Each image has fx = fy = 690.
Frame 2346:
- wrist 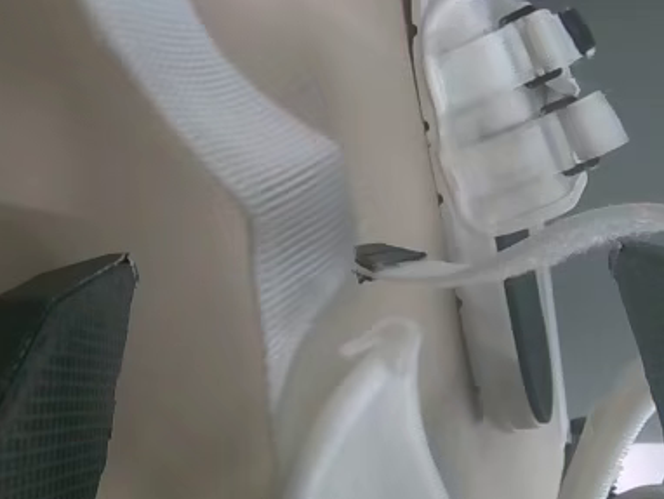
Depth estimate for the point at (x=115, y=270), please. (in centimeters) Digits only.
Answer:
9.1
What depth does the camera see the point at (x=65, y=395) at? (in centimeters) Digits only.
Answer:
7.3
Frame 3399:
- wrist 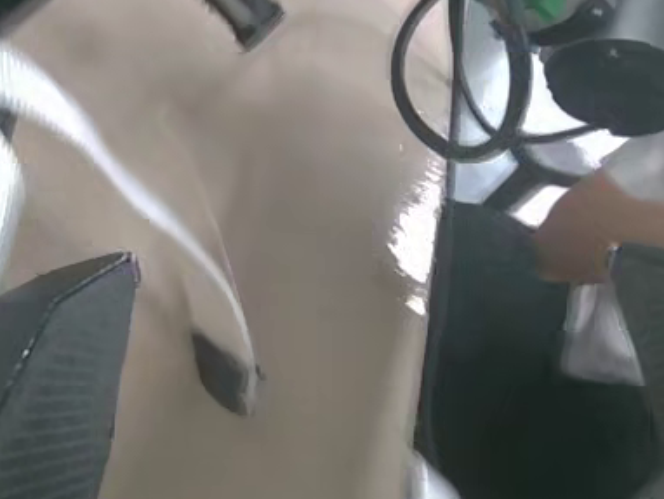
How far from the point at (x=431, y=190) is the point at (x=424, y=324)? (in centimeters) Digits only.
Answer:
9.1
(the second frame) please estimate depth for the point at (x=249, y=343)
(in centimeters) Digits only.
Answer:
21.2
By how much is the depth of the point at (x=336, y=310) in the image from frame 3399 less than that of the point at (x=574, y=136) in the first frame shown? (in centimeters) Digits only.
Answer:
5.3
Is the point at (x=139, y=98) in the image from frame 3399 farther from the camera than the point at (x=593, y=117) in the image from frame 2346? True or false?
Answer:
False
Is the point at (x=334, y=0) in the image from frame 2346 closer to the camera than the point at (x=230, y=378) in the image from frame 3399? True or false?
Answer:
False
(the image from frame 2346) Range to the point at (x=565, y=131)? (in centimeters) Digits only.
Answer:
30.1
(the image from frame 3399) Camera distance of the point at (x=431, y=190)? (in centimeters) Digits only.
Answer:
34.4
